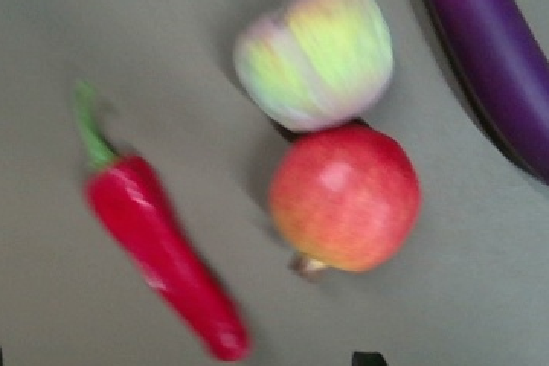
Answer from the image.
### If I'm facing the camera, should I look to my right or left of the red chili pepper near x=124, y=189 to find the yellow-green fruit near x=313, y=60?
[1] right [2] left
2

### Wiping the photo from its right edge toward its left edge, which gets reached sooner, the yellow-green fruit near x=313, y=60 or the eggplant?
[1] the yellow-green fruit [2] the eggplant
2

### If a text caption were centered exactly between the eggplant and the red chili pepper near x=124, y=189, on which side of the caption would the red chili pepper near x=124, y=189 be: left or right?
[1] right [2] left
2

